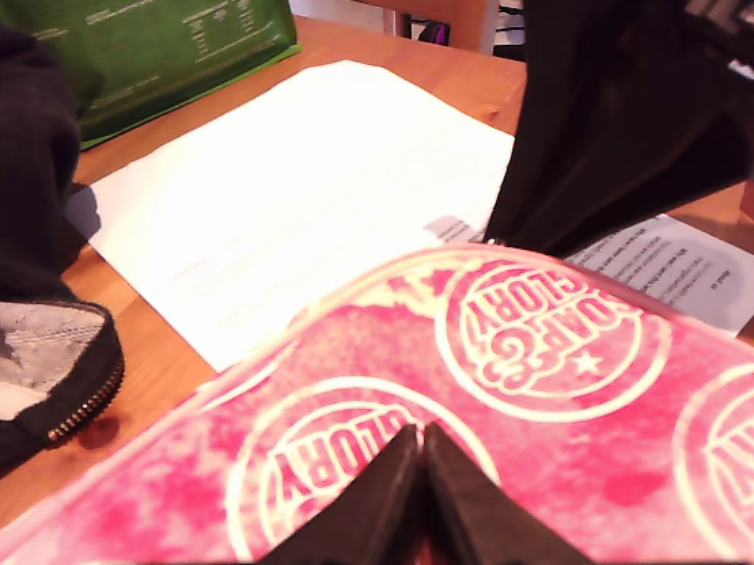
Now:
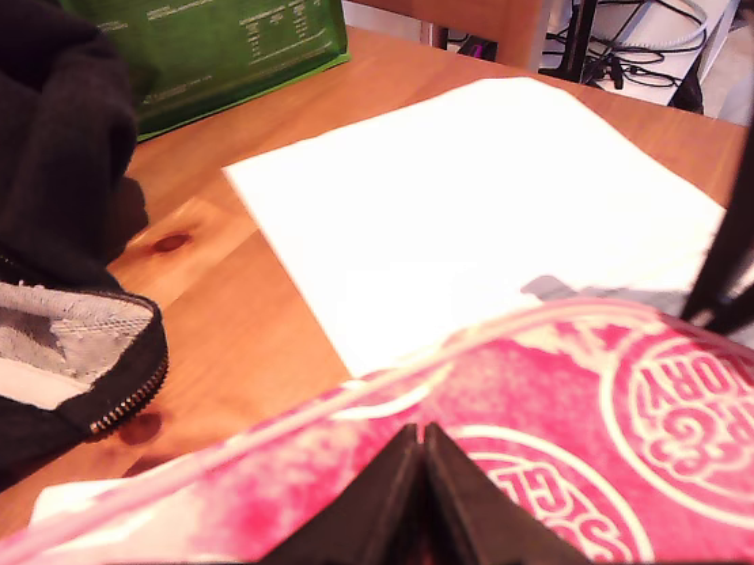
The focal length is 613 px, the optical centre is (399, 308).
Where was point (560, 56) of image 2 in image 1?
[522, 31]
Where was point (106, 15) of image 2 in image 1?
[44, 23]
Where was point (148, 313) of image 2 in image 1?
[100, 319]
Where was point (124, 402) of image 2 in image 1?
[80, 408]
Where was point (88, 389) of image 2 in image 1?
[45, 397]
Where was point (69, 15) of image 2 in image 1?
[5, 27]
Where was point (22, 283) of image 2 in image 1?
out of view
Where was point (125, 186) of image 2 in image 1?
[77, 193]
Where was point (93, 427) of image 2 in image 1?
[51, 434]
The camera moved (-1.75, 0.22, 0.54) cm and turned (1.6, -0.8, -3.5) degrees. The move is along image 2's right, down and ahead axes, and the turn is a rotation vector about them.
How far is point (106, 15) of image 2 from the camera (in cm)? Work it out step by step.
Match in image 1: (44, 23)
Lens distortion: small
With the camera's turn undone = (44, 23) rotated by (-1.6, 0.8, 3.5) degrees = (77, 25)
Shift in x = 77 - 106 = -29 px
Pixels from centre = 77 - 399 = -322 px
Depth = (focal length * move right - pixels from centre * move ahead) / shift = (613 * (-1.75) - (-322) * 0.54) / (-29) = (-1072.75 - (-173.88)) / (-29) = -898.87 / (-29) = 31.0 cm
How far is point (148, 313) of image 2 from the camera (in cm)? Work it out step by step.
Match in image 1: (100, 319)
Lens distortion: small
With the camera's turn undone = (100, 319) rotated by (-1.6, 0.8, 3.5) degrees = (110, 318)
Shift in x = 110 - 148 = -38 px
Pixels from centre = 110 - 399 = -289 px
Depth = (focal length * move right - pixels from centre * move ahead) / shift = (613 * (-1.75) - (-289) * 0.54) / (-38) = (-1072.75 - (-156.06)) / (-38) = -916.69 / (-38) = 24.1 cm
